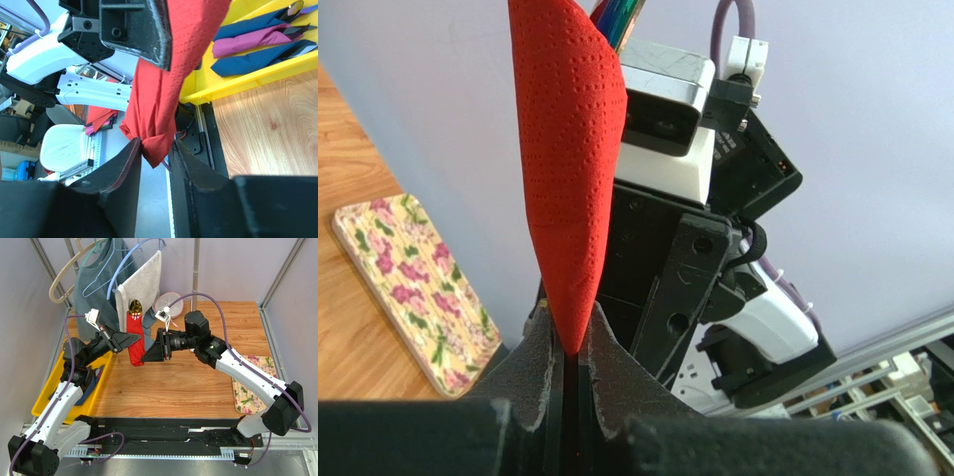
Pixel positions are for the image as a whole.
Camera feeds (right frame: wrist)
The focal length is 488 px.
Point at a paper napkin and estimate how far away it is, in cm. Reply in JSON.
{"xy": [570, 143], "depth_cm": 9.2}
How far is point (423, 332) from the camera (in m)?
0.682
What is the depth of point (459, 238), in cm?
90.7
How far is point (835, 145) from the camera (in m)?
0.763
